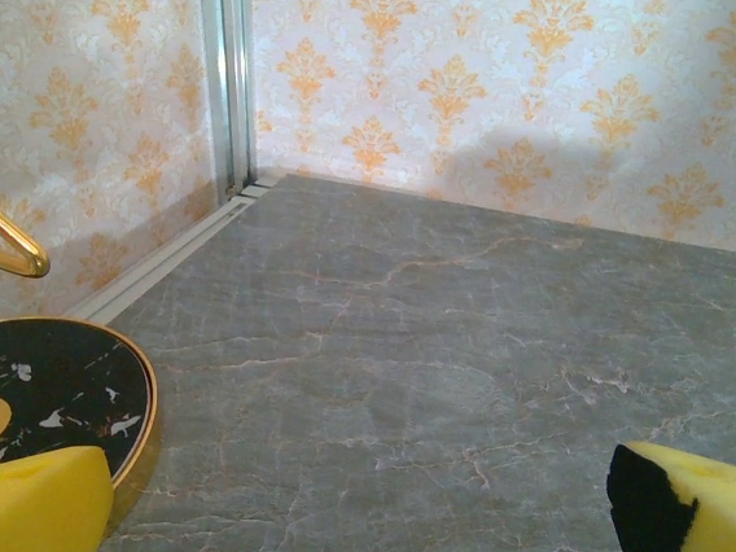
distance from camera to the point at [600, 528]: 21 cm
the point at [415, 242] observed depth: 42 cm
greater camera distance (the point at [244, 388], the point at [198, 108]): The point at [198, 108]
the point at [325, 337] z distance from camera: 31 cm
line length the point at [356, 340] to the point at [244, 388]: 7 cm
the point at [356, 340] depth (from camera): 31 cm
the point at [245, 141] depth from viewpoint: 54 cm
